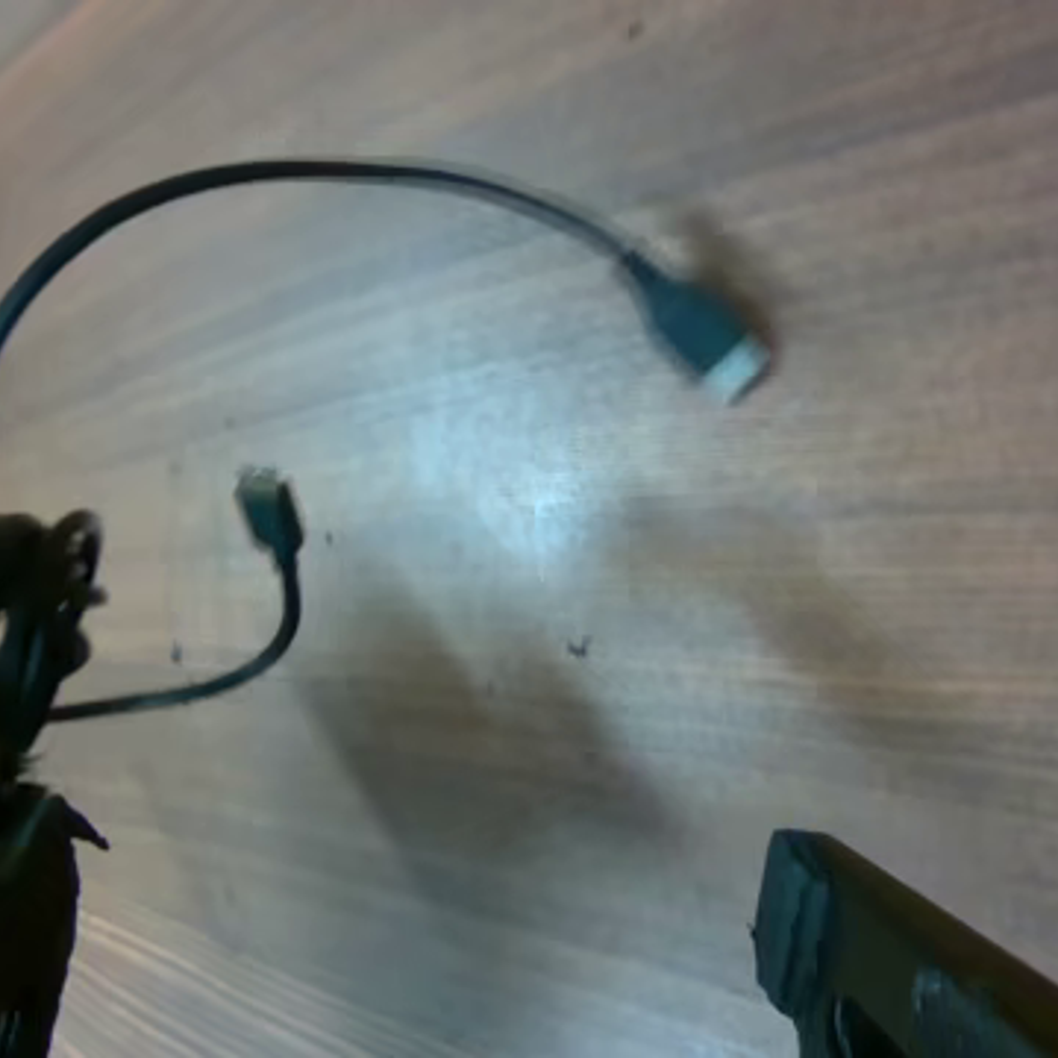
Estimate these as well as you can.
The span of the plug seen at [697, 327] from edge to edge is 20 millimeters.
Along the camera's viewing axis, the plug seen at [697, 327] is 280 millimeters out.
